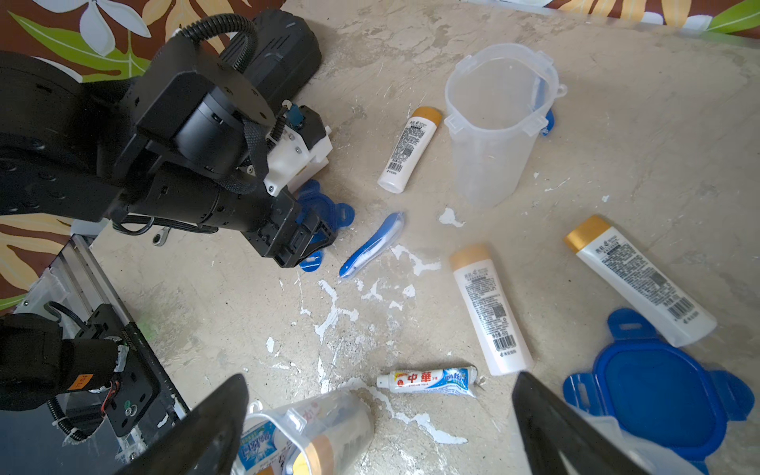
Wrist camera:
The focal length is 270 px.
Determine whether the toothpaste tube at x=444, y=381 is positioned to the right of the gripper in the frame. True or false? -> true
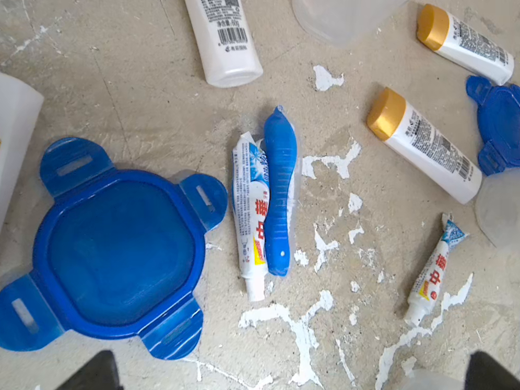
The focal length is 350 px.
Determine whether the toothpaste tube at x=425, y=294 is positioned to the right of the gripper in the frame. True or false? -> true
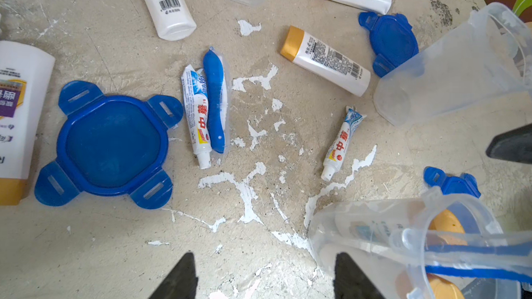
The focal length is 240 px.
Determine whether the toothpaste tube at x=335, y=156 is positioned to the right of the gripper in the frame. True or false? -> true
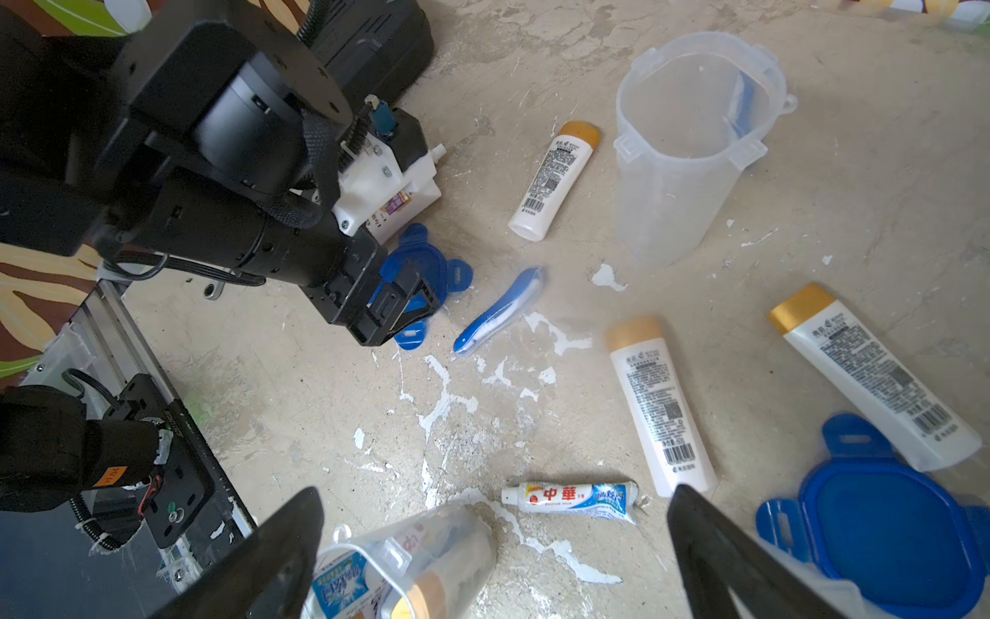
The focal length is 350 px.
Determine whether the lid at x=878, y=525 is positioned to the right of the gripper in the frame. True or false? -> true
